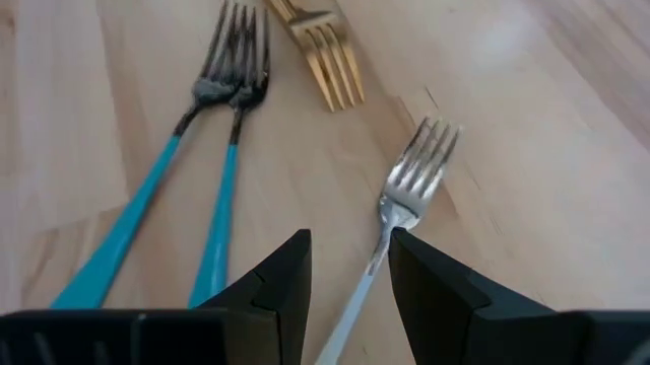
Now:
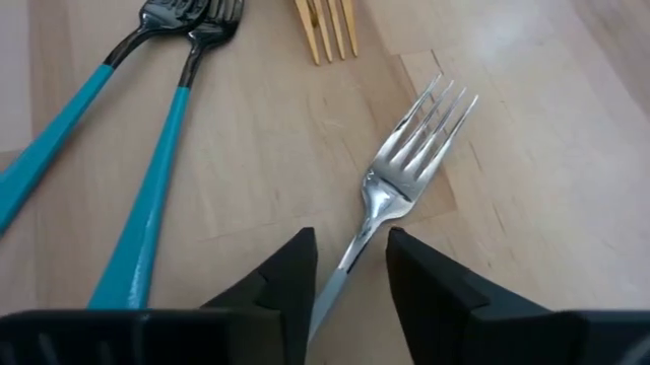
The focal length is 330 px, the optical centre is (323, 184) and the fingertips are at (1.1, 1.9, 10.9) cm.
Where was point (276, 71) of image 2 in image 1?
[301, 121]
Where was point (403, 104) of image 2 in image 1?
[405, 137]
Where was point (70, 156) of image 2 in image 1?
[156, 210]
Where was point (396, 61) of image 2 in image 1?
[396, 101]
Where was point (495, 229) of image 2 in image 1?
[491, 233]
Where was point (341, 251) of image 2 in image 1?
[366, 261]
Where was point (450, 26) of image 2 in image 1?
[438, 67]
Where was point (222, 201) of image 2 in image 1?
[272, 231]
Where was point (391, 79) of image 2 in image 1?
[393, 117]
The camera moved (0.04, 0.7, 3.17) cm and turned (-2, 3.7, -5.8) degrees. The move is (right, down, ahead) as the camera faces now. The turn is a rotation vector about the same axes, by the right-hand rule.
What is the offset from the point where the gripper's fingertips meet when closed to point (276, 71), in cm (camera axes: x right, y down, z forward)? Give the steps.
Same point in image 1: (301, 121)
Lens distortion: small
Corrected for the turn = (301, 121) rotated by (2, -3.7, 5.8) degrees = (286, 106)
Disparity in y = 106 − 71 = 35 px
Pixels from centre = 106 − 184 = -78 px
Depth = (focal length × move down − pixels from centre × move ahead) ÷ disparity = (330 × 0.7 − (-78) × 3.17) ÷ 35 = (231 − (-247.26)) ÷ 35 = 478.26 ÷ 35 = 13.7 cm
Right of the camera = (x − centre x) × depth ÷ focal length = (276 − 323) × 13.7 ÷ 330 = -2.0 cm
Down from the camera = (y − centre y) × depth ÷ focal length = (71 − 184) × 13.7 ÷ 330 = -4.7 cm
From the fingertips = (right, down, depth) − fingertips = (-2.0, -4.7, 13.7) − (1.1, 1.9, 10.9) = (-3.1, -6.6, 2.8) cm
Is that point where the fingertips would close? no
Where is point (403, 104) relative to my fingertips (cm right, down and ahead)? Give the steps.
Same point in image 1: (405, 137)
Lens distortion: small
Corrected for the turn = (405, 137) rotated by (2, -3.7, 5.8) degrees = (388, 133)
Disparity in y = 133 − 104 = 29 px
Pixels from centre = 133 − 184 = -51 px
Depth = (focal length × move down − pixels from centre × move ahead) ÷ disparity = (330 × 0.7 − (-51) × 3.17) ÷ 29 = (231 − (-161.67)) ÷ 29 = 392.67 ÷ 29 = 13.5 cm
Right of the camera = (x − centre x) × depth ÷ focal length = (403 − 323) × 13.5 ÷ 330 = 3.3 cm
Down from the camera = (y − centre y) × depth ÷ focal length = (104 − 184) × 13.5 ÷ 330 = -3.3 cm
From the fingertips = (right, down, depth) − fingertips = (3.3, -3.3, 13.5) − (1.1, 1.9, 10.9) = (2.2, -5.2, 2.6) cm
Is that point where the fingertips would close? no
